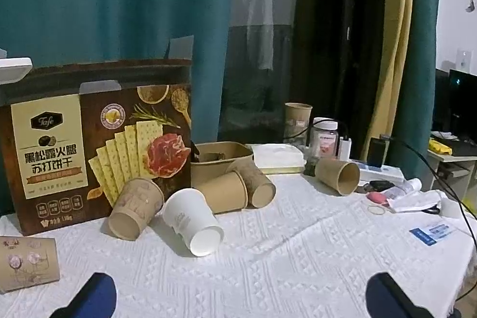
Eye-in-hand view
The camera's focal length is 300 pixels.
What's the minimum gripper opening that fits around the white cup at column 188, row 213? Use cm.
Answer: 5.7
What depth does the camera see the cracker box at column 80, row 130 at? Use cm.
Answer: 40.2
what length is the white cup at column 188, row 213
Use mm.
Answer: 101
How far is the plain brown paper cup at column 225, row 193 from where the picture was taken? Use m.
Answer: 0.498
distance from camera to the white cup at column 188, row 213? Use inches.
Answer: 16.0
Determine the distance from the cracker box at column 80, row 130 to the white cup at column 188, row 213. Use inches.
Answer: 8.3
